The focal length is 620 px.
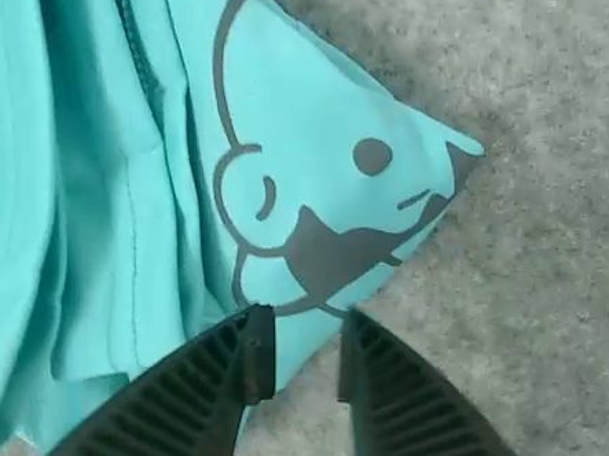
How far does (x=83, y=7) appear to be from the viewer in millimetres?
165

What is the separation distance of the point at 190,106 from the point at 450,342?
117 mm

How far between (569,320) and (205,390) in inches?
6.05

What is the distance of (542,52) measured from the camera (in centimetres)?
18.9

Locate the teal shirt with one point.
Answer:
(59, 183)

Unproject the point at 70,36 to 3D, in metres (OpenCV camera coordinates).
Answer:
(-0.062, -0.051, 0.167)

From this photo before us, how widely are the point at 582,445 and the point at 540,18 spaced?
0.151 meters

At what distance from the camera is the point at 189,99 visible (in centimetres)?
16.7

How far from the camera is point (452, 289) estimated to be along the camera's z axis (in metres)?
0.207

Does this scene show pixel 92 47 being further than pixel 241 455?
No

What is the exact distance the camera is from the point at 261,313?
129 mm

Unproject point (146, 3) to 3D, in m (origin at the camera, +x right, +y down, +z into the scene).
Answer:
(-0.042, -0.059, 0.164)

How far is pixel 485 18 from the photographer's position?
18.6 cm

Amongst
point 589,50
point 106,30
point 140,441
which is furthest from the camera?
point 589,50

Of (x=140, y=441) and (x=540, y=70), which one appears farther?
(x=540, y=70)

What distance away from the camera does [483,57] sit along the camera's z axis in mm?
188

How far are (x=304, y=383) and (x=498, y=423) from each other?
0.072m

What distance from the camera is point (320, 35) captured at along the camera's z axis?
18.4 centimetres
